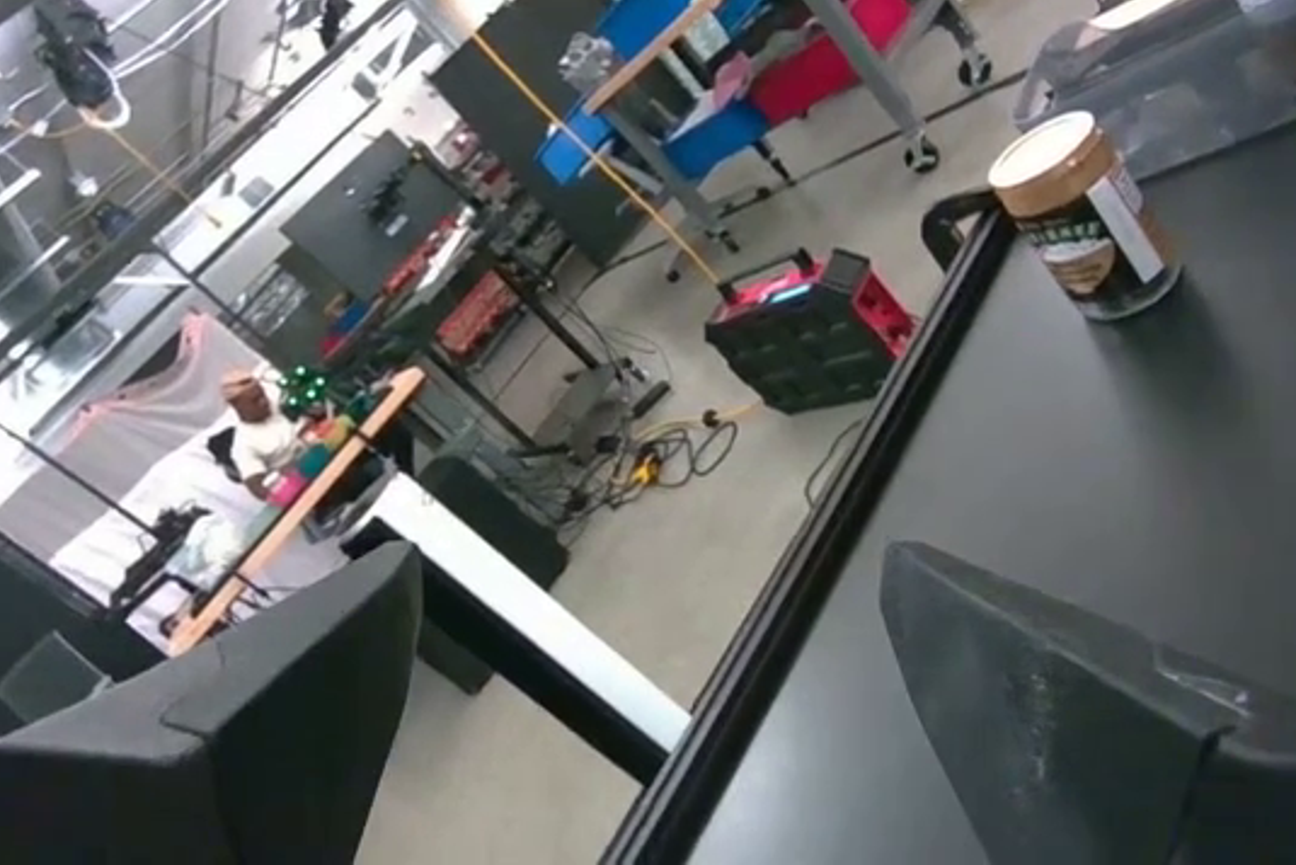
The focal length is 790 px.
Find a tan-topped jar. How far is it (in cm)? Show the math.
Location: (1069, 195)
Opposite edges: (1029, 131), (1142, 306)
Apparent span = √((1142 - 1029)² + (306 - 131)²) = 208 px
Real span ≈ 12.1 cm
Distance = focal length × real span / apparent span = 790 × 12.1 / 208 = 46.0 cm
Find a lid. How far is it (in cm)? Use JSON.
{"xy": [1057, 136], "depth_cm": 43.5}
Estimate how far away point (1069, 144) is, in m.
0.42
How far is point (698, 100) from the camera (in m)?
3.50
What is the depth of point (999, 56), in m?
3.08
